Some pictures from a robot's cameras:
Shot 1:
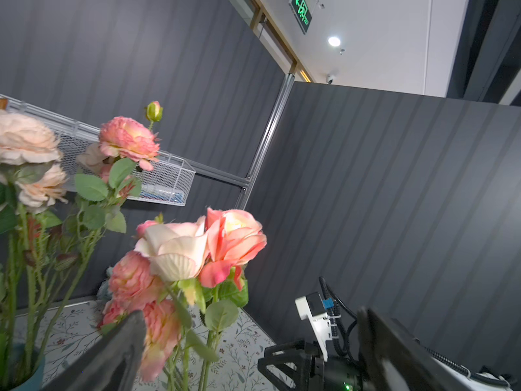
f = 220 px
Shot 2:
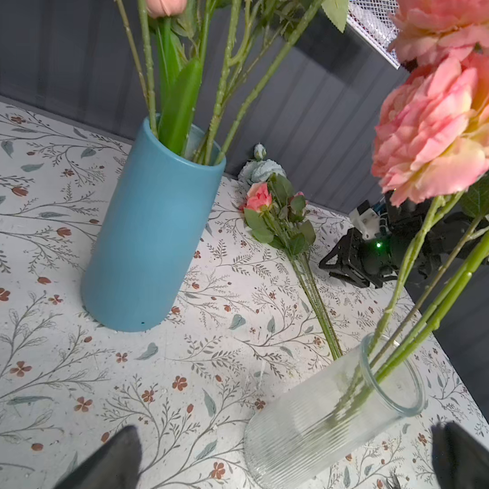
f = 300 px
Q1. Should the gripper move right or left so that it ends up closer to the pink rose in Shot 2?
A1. Right

